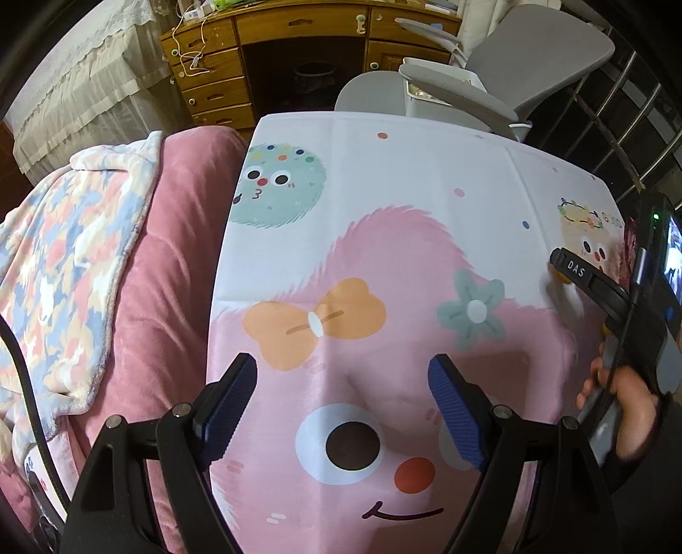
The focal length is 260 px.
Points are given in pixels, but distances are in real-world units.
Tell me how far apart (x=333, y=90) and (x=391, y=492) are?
1576 millimetres

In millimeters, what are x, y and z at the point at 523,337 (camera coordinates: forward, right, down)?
(201, 173, 45)

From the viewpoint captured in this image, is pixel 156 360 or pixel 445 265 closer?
pixel 445 265

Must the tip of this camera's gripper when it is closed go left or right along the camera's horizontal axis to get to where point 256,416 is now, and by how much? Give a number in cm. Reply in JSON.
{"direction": "left", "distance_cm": 6.5}

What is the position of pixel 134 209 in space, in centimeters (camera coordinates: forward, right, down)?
(36.8, -39.1, -15.3)

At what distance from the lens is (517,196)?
0.255 metres

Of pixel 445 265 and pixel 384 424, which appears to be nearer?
pixel 384 424

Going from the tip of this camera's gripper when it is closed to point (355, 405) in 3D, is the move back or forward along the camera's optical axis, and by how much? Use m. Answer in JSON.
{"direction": "forward", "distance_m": 0.055}

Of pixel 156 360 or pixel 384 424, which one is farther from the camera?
pixel 156 360

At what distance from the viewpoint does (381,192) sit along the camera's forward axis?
0.246 meters

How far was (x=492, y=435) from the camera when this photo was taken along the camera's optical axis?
0.212 ft

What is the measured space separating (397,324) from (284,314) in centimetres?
9.0

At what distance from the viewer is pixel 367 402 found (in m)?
0.186

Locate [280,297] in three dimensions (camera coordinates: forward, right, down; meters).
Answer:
(0.211, -0.048, 0.006)

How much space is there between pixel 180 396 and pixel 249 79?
3.913 ft

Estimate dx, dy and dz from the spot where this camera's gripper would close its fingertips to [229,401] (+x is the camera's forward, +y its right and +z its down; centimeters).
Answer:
(-4.5, -4.1, 0.7)

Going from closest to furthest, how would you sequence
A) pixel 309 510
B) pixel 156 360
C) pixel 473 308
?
pixel 309 510 < pixel 473 308 < pixel 156 360

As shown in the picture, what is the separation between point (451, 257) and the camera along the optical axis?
8.86 inches

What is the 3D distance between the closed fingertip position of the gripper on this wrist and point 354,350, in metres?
0.070

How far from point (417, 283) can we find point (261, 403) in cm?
16.1

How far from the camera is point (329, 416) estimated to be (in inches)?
7.18

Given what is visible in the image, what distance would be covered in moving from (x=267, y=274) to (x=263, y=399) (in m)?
0.103

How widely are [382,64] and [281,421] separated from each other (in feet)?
3.817

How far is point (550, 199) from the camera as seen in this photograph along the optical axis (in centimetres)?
25.9

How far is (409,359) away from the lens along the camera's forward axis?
19.7 centimetres

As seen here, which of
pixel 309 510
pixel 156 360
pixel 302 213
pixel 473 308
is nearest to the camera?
pixel 309 510

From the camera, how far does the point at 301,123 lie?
0.926 ft
